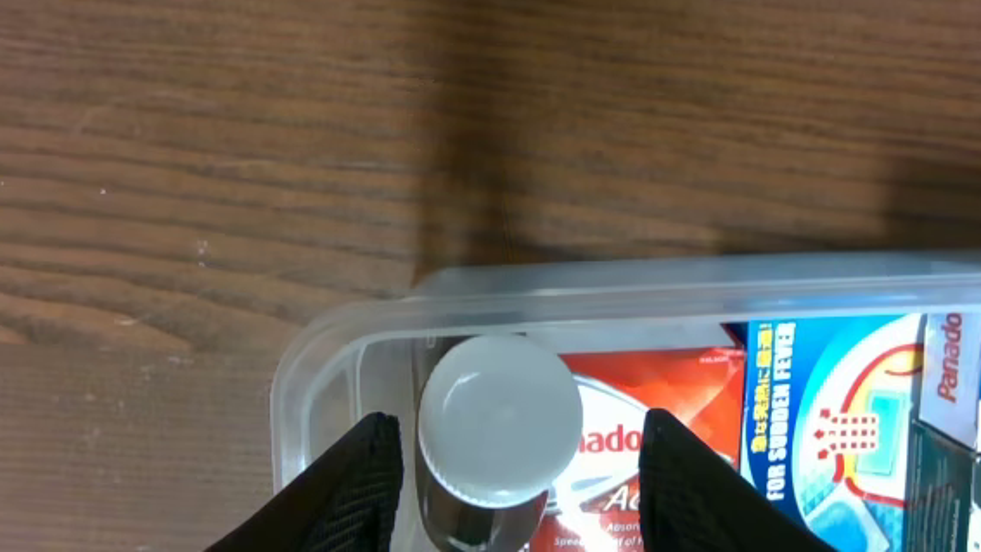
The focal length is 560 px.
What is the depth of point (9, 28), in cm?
19.1
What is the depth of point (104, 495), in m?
0.21
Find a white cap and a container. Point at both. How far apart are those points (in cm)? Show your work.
White cap: at (499, 416), depth ≈ 9.8 cm
Container: at (637, 303), depth ≈ 19.8 cm
Offset in the image plane ≈ 4.8 cm
Depth offset = 19.8 − 9.8 = 10.0 cm
Straight-line distance = √(offset in the image plane² + depth offset²) = √(4.8² + 10.0²) = 11.1 cm
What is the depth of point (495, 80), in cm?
19.8
